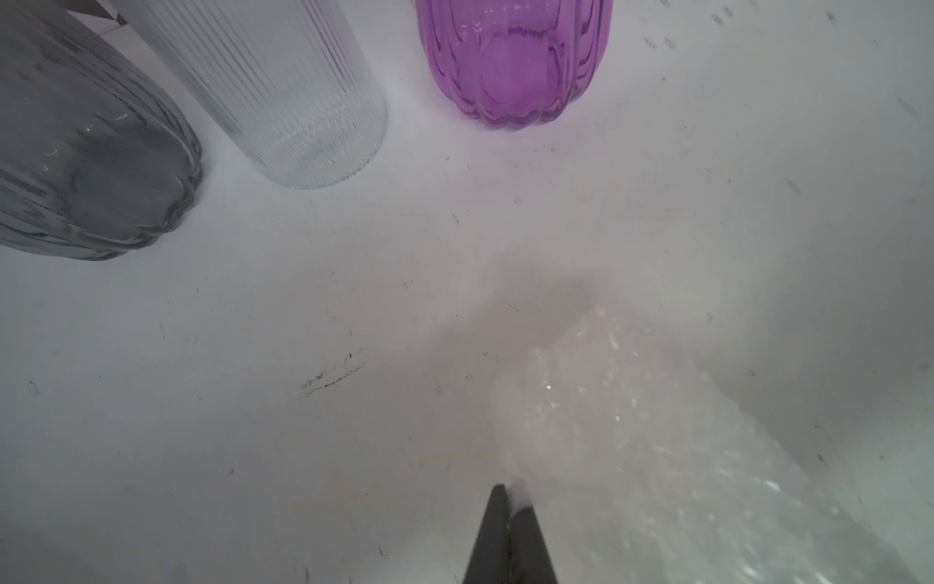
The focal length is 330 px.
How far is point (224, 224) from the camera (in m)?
0.186
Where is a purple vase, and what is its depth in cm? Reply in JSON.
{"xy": [513, 53], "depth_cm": 16.6}
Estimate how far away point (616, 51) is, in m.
0.212
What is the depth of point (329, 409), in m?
0.158
